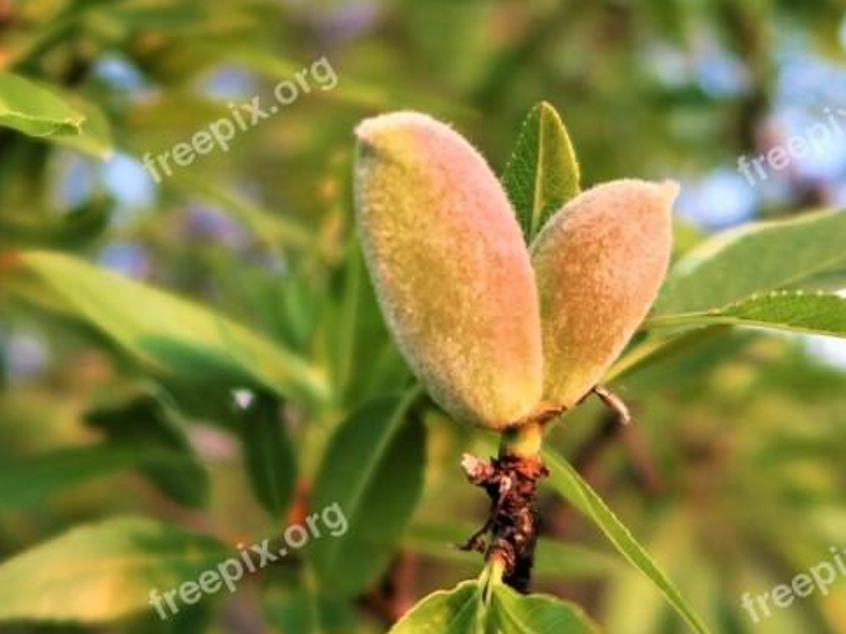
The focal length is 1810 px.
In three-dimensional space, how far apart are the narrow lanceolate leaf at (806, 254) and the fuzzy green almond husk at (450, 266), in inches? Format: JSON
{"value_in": 2.4}
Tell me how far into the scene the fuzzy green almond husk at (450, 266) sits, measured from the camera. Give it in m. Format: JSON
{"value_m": 0.208}
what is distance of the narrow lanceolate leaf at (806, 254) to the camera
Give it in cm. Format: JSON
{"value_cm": 24.3}
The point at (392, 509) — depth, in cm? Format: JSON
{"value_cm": 24.4}
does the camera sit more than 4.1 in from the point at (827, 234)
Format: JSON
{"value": true}
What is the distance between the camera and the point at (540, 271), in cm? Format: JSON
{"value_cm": 21.7}
